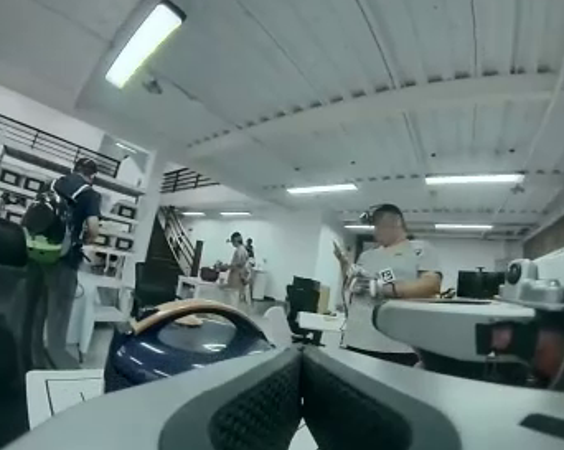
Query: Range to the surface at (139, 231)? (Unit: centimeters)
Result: About 325.3 cm.
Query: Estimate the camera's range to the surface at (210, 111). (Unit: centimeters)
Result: About 281.8 cm.
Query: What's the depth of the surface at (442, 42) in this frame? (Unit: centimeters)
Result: About 135.1 cm.
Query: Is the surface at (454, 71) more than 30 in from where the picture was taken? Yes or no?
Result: Yes.
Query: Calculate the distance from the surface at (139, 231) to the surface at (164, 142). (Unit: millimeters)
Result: About 1395 mm.
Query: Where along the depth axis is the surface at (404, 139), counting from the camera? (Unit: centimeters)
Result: About 266.3 cm.
